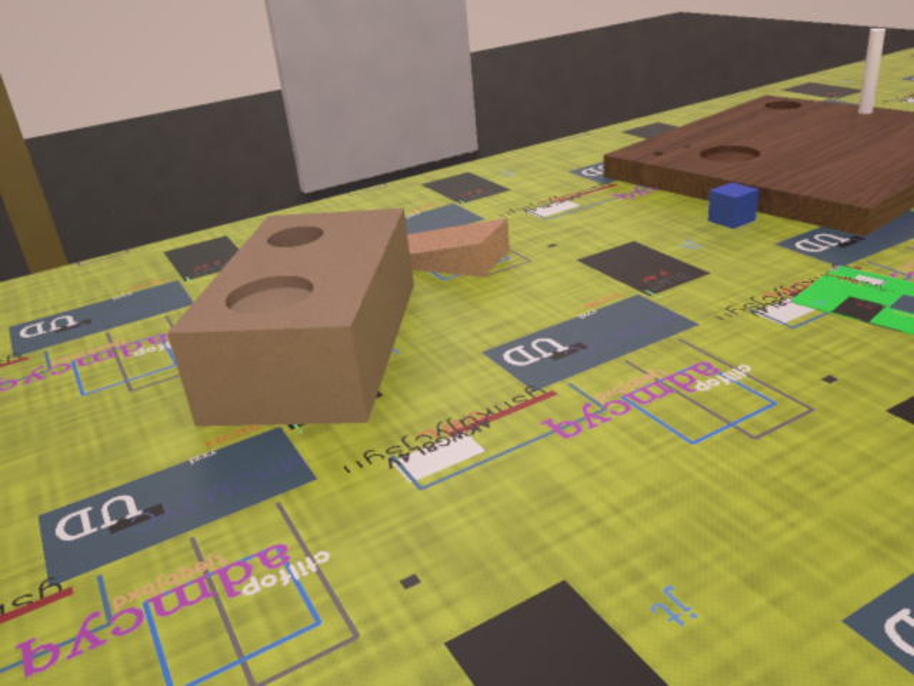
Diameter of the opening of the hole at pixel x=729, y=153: 4.1cm
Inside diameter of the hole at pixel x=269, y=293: 3.9cm
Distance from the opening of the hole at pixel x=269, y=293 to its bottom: 0.6cm
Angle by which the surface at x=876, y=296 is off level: 0 degrees
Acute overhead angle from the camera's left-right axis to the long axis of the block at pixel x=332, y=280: 84 degrees
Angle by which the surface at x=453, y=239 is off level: 13 degrees
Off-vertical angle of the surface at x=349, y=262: 90 degrees
